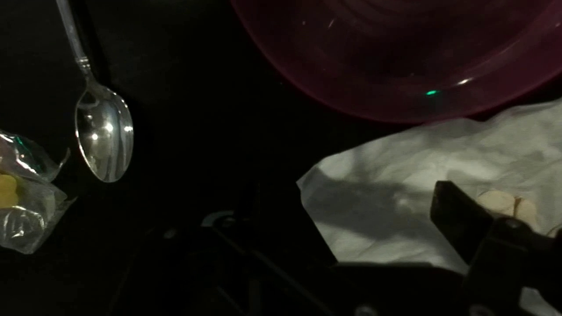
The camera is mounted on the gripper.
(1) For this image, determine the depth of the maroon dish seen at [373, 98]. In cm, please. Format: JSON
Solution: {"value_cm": 16.9}
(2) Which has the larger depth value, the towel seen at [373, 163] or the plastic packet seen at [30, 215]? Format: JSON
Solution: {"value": "plastic packet"}
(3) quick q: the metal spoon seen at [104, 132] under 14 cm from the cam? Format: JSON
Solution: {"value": false}
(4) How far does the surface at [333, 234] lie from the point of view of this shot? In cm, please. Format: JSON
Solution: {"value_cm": 22.2}
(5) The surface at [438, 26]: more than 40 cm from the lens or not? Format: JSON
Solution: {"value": false}
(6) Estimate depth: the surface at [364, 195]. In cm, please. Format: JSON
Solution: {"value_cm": 20.5}
